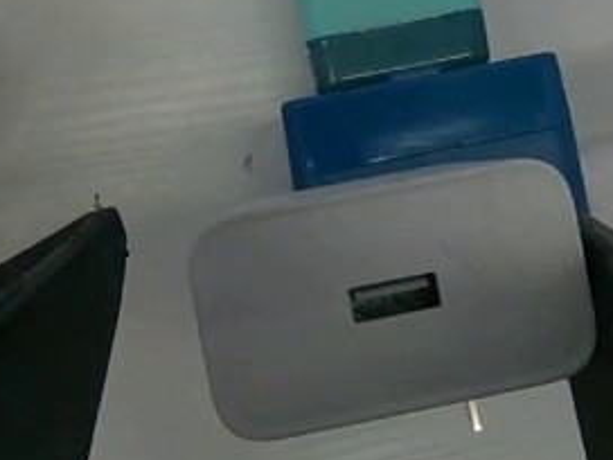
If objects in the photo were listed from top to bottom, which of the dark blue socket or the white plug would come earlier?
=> The dark blue socket
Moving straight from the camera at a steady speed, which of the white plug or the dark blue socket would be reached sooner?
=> The white plug
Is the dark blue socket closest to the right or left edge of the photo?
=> Right
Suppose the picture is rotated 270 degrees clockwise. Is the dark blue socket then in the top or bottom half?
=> Top
